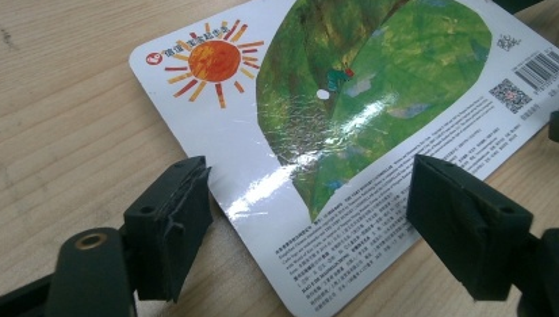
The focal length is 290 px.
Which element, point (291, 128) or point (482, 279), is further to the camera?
point (291, 128)

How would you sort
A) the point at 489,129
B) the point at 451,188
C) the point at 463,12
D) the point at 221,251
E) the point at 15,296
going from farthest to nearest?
the point at 463,12
the point at 489,129
the point at 221,251
the point at 451,188
the point at 15,296

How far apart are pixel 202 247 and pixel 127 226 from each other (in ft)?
0.15

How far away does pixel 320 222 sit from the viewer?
0.10 meters

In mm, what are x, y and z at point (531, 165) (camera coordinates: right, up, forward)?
(117, -3, 137)

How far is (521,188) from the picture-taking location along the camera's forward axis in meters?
0.13

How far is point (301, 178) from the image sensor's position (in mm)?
100

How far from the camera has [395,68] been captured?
0.438ft

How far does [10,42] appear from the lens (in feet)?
0.44

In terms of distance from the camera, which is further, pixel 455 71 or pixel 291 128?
pixel 455 71

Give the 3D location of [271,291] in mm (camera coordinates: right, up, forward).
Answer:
(-3, -42, 92)

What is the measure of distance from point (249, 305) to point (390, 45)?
130 millimetres

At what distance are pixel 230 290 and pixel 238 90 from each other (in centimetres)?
7.3

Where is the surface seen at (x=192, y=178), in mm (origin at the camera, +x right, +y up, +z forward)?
(-24, -5, 81)

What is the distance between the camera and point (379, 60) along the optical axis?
0.14 metres

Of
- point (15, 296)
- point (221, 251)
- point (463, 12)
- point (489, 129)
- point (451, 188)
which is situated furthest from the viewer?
point (463, 12)

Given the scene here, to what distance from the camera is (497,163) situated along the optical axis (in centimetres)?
11.8

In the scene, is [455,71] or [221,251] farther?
[455,71]

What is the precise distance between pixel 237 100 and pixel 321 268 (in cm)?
6.6

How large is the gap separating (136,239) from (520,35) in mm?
215

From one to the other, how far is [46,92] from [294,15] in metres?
0.12

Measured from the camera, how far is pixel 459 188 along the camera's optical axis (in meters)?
0.07

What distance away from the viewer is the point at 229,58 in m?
0.12
